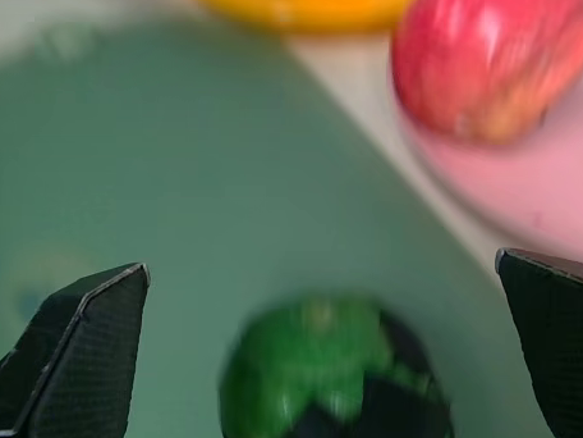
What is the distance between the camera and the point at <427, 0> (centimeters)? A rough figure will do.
That's 20 centimeters.
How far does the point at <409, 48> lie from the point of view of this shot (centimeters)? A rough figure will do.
Its depth is about 21 centimeters.
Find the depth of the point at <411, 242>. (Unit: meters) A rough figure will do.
Approximately 0.20 meters.
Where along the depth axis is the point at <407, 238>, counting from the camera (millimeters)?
Close to 200 millimeters.
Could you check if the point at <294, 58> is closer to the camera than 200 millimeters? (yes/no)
No.
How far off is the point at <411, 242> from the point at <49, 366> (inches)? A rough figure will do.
Around 6 inches, point to point.
